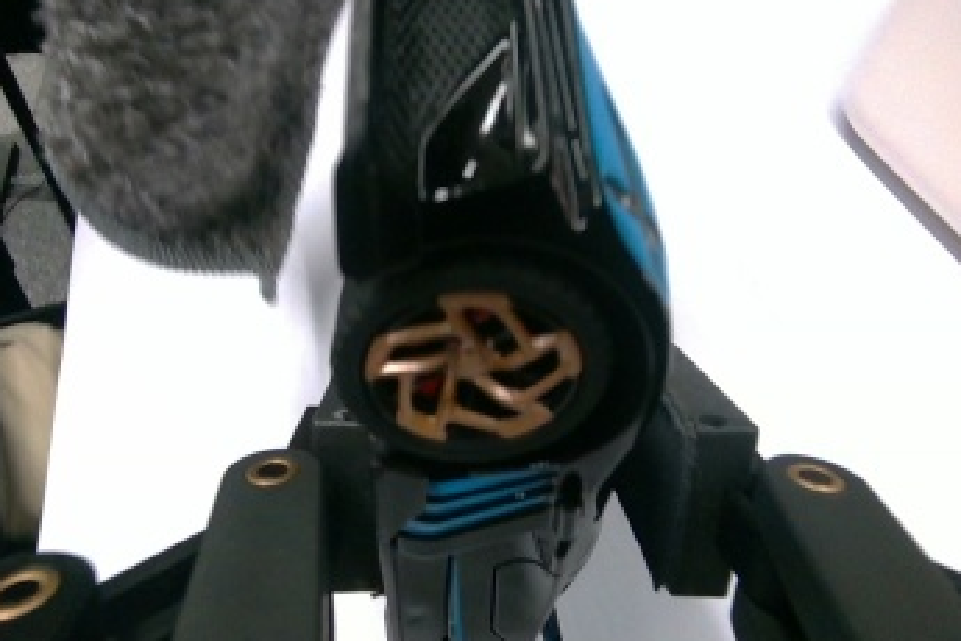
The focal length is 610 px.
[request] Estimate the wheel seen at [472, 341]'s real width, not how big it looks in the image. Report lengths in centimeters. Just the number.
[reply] 3.0
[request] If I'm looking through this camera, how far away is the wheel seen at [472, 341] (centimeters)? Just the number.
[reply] 6.4
